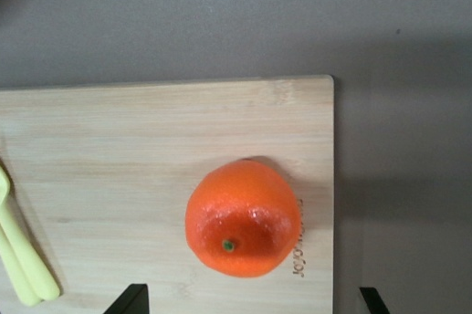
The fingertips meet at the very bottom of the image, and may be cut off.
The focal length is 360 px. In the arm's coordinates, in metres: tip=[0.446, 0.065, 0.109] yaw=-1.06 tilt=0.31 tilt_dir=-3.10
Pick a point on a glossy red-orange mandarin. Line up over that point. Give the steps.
Glossy red-orange mandarin: at (245, 217)
Going straight down, the gripper lands at: (270, 246)
Error right in the image ~ -0.014 m
Error up in the image ~ 0.019 m
Image right, in the arm's axes = (cos(yaw), sin(yaw)) = (cos(-1.06), sin(-1.06)) = (0.489, -0.872)
Image up, in the arm's axes = (-sin(yaw), cos(yaw)) = (0.872, 0.489)
Move = error right * image right + error up * image up = -0.014 * (0.489, -0.872) + 0.019 * (0.872, 0.489) = (0.010, 0.021) m
Goal = tip + move = (0.446, 0.065) + (0.010, 0.021) = (0.456, 0.086) m
Distance to move = sqrt(0.010**2 + 0.021**2) = 0.023 m
Lined up already (within 0.02 m)? 0.023 >= 0.02, so no
